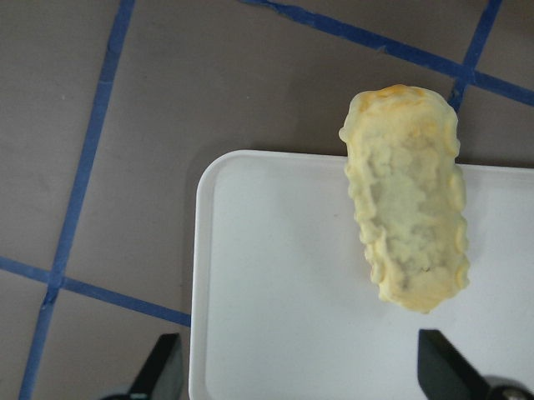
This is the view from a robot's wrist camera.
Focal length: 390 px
Q1. Relative to the gripper's current aim, how far over and up or down is the bread at [409, 200]?
A: right: 7.2 cm, up: 4.9 cm
B: left: 7.2 cm, down: 4.9 cm
C: left: 7.2 cm, up: 4.9 cm
D: right: 7.2 cm, down: 4.9 cm
A1. A

Q2. Say the depth of the bread at [409, 200].
A: 2.3 cm
B: 23.3 cm
C: 5.0 cm
D: 10.8 cm
A2. B

